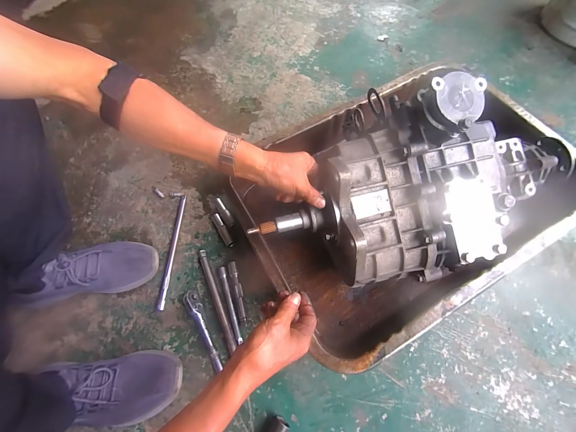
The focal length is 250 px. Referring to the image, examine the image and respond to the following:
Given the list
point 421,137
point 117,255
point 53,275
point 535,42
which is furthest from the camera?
point 535,42

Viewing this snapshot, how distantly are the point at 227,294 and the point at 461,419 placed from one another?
442 mm

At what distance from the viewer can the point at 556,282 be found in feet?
1.627

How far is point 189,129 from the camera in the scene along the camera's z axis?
1.038 feet

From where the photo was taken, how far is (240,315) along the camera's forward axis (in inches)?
18.93

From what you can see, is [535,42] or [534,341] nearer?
[534,341]

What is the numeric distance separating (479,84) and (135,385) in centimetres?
68.9

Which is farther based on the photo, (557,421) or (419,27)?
(419,27)

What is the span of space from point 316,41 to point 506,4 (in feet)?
2.090

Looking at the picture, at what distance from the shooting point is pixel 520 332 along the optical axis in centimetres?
46.0

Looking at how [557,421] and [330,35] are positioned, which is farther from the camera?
[330,35]

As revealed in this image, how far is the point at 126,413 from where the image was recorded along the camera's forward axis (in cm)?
40.2

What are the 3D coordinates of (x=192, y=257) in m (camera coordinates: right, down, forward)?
(-0.203, 0.089, 0.539)

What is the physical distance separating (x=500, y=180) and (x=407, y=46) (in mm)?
596

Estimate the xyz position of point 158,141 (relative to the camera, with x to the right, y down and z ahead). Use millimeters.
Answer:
(-163, -93, 321)

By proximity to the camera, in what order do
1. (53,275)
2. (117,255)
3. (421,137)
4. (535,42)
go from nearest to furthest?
(421,137)
(53,275)
(117,255)
(535,42)

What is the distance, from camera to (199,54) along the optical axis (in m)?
0.802

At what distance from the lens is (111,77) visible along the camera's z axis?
10.94 inches

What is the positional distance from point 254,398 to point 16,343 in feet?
1.502

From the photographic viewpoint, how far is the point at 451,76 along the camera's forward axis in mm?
359

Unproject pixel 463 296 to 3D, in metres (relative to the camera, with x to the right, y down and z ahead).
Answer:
(0.268, 0.123, 0.389)

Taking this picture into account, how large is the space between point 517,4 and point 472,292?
102.7 cm

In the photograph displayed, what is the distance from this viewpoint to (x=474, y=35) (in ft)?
2.582
